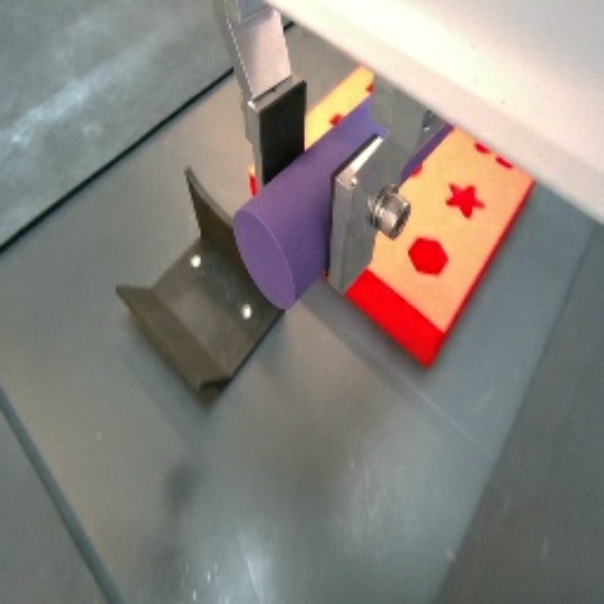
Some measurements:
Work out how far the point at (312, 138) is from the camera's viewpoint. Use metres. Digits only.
0.408
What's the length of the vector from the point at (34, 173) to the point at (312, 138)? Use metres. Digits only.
0.328
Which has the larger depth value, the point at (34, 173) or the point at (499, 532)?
point at (34, 173)
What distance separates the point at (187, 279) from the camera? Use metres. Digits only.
0.381
